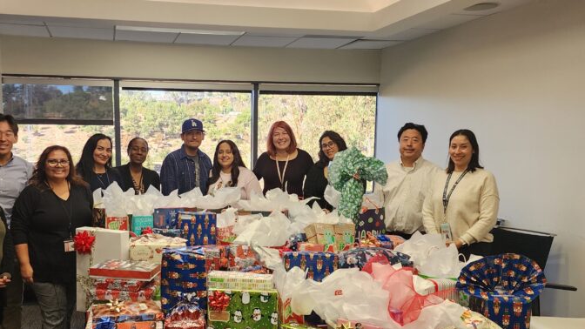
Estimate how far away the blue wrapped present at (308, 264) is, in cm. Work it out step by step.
Endpoints: (283, 262), (337, 265)
Actual size ≈ 21.2 cm
Size in pixels = √((337 - 283)² + (265 - 262)²) = 54 px
Focal length ≈ 510 px
Depth = focal length × actual size / size in pixels = 510 × 21.2 / 54 = 200.2 cm
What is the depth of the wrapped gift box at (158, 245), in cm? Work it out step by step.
Endpoints: (130, 239), (186, 245)
Actual size ≈ 23.9 cm
Size in pixels = √((186 - 130)² + (245 - 239)²) = 56 px
Depth = focal length × actual size / size in pixels = 510 × 23.9 / 56 = 217.7 cm
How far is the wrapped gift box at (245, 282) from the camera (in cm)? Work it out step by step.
Endpoints: (207, 280), (273, 282)
Actual size ≈ 22.9 cm
Size in pixels = √((273 - 207)² + (282 - 280)²) = 66 px
Depth = focal length × actual size / size in pixels = 510 × 22.9 / 66 = 177.0 cm
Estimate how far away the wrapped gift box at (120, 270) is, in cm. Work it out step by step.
Endpoints: (89, 268), (160, 271)
Actual size ≈ 26.2 cm
Size in pixels = √((160 - 89)² + (271 - 268)²) = 71 px
Depth = focal length × actual size / size in pixels = 510 × 26.2 / 71 = 188.2 cm
